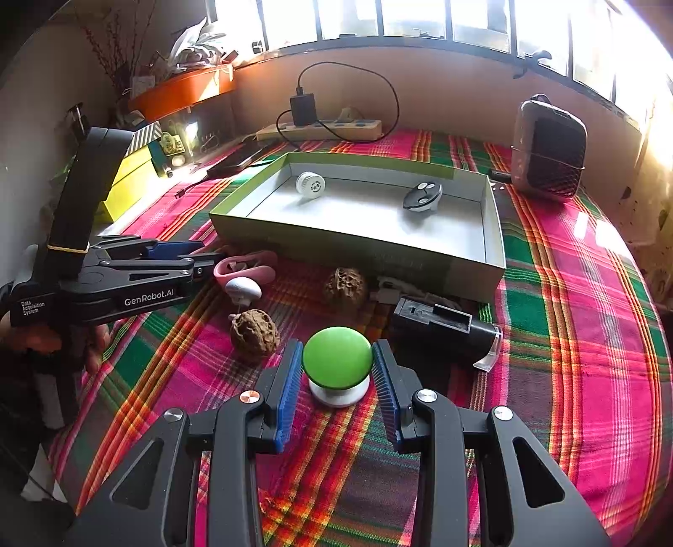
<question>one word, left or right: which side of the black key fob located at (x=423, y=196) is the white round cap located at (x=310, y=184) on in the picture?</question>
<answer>left</answer>
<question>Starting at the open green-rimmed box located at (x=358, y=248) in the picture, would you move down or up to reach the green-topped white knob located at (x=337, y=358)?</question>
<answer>down</answer>
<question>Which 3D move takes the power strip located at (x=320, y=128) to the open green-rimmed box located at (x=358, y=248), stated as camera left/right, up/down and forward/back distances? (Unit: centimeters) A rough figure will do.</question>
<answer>4 centimetres to the right / 26 centimetres down / 25 centimetres back</answer>
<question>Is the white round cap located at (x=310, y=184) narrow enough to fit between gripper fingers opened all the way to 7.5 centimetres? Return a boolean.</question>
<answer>true</answer>
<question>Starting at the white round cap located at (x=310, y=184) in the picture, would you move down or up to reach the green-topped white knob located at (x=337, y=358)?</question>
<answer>down</answer>
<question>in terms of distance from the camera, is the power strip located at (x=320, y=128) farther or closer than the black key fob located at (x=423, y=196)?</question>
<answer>farther</answer>
